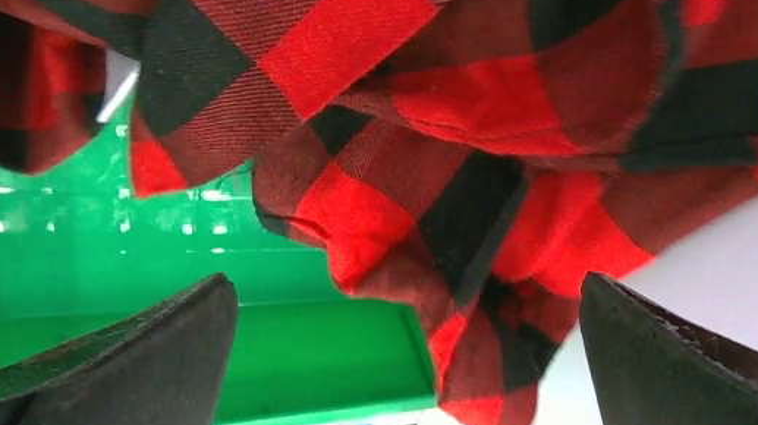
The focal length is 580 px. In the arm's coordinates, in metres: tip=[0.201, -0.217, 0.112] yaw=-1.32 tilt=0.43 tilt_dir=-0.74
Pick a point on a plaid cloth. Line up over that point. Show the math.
Plaid cloth: pixel (497, 69)
Where the gripper would land: (356, 186)
Error right in the picture: about 0.030 m
Error up in the picture: about 0.048 m
Picture right, in the arm's axes = (cos(yaw), sin(yaw)) = (cos(-1.32), sin(-1.32)) = (0.248, -0.969)
Picture up, in the arm's axes = (-sin(yaw), cos(yaw)) = (0.969, 0.248)
Move = error right * picture right + error up * picture up = 0.030 * (0.248, -0.969) + 0.048 * (0.969, 0.248) = (0.054, -0.017) m
Target = tip + move = (0.201, -0.217) + (0.054, -0.017) = (0.255, -0.234) m
Distance to move = sqrt(0.054^2 + (-0.017)^2) = 0.057 m
Lined up before moving (within 0.02 m)? 0.057 >= 0.02, so no
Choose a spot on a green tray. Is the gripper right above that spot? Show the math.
Green tray: pixel (60, 255)
Where the gripper would land: (356, 186)
Error right in the picture: about -0.104 m
Error up in the picture: about -0.043 m
Picture right, in the arm's axes = (cos(yaw), sin(yaw)) = (cos(-1.32), sin(-1.32)) = (0.248, -0.969)
Picture up, in the arm's axes = (-sin(yaw), cos(yaw)) = (0.969, 0.248)
Move = error right * picture right + error up * picture up = -0.104 * (0.248, -0.969) + (-0.043) * (0.969, 0.248) = (-0.067, 0.090) m
Target = tip + move = (0.201, -0.217) + (-0.067, 0.090) = (0.134, -0.127) m
Distance to move = sqrt((-0.067)^2 + 0.090^2) = 0.112 m
Lined up (within 0.02 m)? 0.112 >= 0.02, so no
